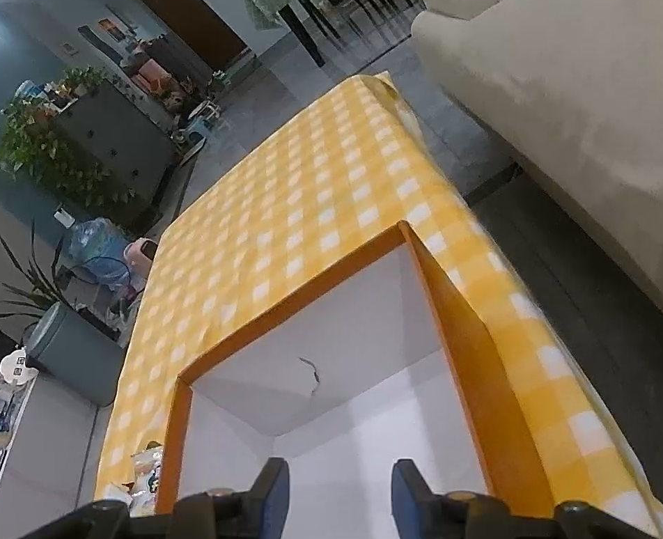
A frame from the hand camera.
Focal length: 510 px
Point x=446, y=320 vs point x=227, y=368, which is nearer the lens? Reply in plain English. When point x=446, y=320 and point x=227, y=368 are compared by distance to the camera, the closer is point x=446, y=320.
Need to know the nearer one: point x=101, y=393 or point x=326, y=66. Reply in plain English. For point x=101, y=393 versus point x=326, y=66, closer to the camera is point x=101, y=393.
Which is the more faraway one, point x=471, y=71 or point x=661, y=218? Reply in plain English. Between point x=661, y=218 and point x=471, y=71, the one that lies farther from the camera is point x=471, y=71.
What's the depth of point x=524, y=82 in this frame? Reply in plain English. The range from the camera to point x=524, y=82 is 66.7 centimetres.
